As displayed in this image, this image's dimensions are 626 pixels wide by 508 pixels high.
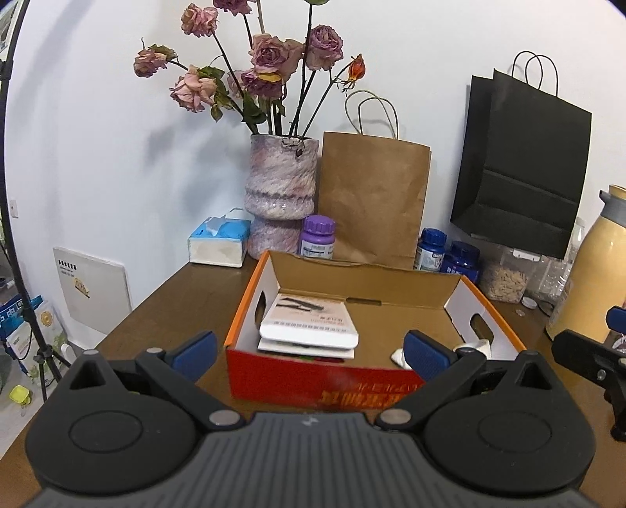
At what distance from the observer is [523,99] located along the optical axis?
368 mm

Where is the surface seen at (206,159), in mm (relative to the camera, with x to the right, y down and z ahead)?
(-237, -229, 605)

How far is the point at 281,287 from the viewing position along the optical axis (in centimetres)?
45.5

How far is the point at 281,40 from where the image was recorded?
0.474 meters

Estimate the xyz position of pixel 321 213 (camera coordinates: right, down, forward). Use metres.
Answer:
(0.021, -0.092, 0.563)

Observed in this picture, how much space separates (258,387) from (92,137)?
2.735 ft

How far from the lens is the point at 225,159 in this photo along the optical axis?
600 mm

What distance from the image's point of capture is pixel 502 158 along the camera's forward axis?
41.4cm

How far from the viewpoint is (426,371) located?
0.112 meters

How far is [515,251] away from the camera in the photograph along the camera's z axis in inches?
18.11

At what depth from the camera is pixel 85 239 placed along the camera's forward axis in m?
0.746

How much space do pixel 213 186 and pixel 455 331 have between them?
573 millimetres

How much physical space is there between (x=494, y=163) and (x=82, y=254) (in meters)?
1.158

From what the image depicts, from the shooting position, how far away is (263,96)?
0.383m

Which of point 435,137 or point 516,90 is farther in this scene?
point 435,137

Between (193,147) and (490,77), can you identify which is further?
(193,147)

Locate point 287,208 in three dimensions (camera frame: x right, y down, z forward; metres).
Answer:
(-0.041, -0.090, 0.493)

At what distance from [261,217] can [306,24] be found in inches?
16.54

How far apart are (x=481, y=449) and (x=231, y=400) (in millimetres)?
263

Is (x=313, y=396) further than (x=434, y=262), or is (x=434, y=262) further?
(x=434, y=262)

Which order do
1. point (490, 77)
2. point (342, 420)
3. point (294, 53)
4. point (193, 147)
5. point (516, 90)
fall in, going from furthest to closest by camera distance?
point (193, 147), point (490, 77), point (516, 90), point (294, 53), point (342, 420)

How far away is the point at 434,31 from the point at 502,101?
0.207m

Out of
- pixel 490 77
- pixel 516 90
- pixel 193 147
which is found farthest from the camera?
pixel 193 147
